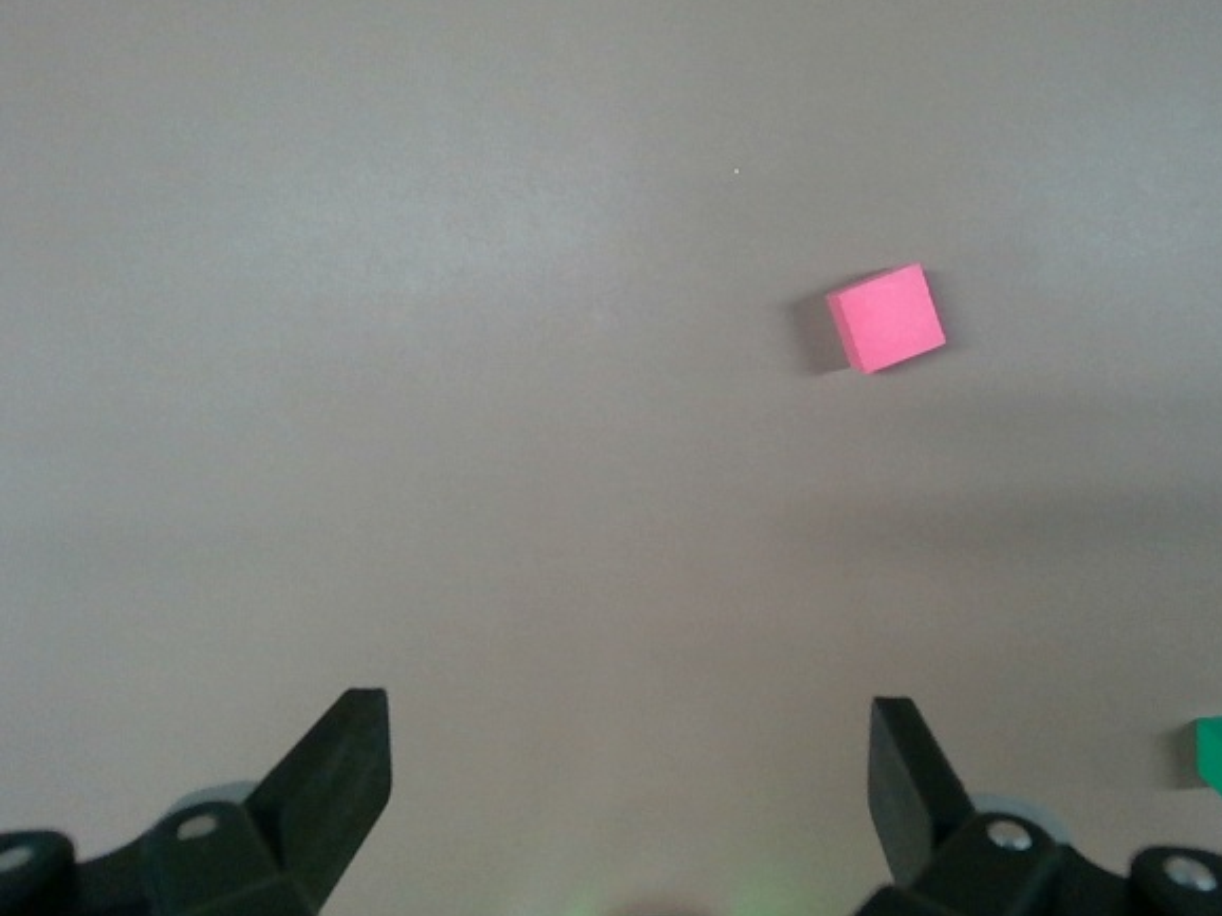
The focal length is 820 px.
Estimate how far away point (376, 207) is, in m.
0.63
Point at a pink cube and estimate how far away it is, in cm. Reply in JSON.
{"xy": [883, 313], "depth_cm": 56.8}
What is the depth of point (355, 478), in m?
0.66
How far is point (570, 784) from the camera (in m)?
0.69
